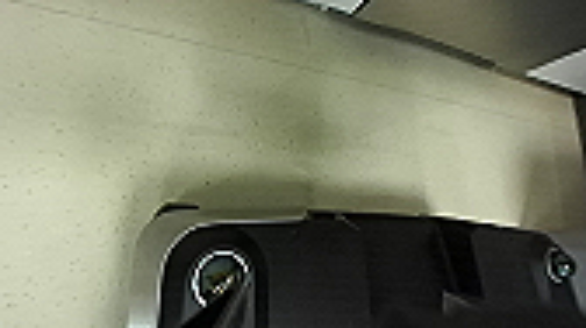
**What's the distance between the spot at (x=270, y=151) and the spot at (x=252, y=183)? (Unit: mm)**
78 millimetres

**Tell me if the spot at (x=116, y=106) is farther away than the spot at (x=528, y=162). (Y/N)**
N

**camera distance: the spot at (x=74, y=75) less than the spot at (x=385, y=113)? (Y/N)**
Y

